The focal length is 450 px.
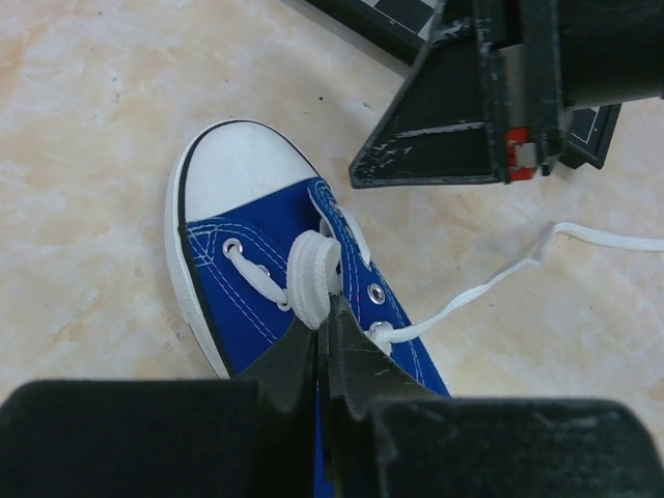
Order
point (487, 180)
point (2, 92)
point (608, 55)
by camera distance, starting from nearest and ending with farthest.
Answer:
point (608, 55), point (487, 180), point (2, 92)

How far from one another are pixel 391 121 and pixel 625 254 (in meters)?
0.21

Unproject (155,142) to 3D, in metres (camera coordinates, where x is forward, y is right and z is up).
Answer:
(0.254, -0.101, 0.061)

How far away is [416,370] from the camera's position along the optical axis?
179 mm

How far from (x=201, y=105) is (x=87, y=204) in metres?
0.09

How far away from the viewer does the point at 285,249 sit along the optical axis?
0.651 ft

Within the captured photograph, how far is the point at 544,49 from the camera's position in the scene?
15.0 cm

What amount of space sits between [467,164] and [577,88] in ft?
0.17

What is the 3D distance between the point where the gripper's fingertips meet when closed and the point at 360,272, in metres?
0.04

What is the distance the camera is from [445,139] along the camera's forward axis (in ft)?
0.66

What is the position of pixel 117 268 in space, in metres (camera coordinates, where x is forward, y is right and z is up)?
(0.221, -0.107, -0.010)

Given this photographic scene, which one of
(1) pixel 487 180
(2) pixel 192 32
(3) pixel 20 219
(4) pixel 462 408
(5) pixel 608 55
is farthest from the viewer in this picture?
(2) pixel 192 32

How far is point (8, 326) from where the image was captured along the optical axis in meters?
0.20

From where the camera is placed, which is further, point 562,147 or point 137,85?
point 137,85

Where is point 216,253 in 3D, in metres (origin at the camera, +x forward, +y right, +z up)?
(0.200, -0.052, -0.002)

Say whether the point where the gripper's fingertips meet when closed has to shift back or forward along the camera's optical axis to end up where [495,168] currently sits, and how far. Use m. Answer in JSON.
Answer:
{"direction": "forward", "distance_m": 0.030}

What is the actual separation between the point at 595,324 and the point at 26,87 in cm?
36.6

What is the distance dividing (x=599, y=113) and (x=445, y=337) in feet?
0.72

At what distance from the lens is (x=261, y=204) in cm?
20.8

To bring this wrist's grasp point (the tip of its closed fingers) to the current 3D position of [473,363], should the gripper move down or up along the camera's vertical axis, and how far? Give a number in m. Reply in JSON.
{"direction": "down", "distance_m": 0.044}

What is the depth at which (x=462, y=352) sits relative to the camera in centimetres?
25.0

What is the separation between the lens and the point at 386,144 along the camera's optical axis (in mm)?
218

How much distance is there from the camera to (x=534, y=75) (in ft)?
0.51

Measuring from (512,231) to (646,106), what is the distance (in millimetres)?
213

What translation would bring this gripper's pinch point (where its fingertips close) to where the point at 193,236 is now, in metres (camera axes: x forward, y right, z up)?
(0.054, -0.061, 0.025)

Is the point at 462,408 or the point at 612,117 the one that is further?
the point at 612,117
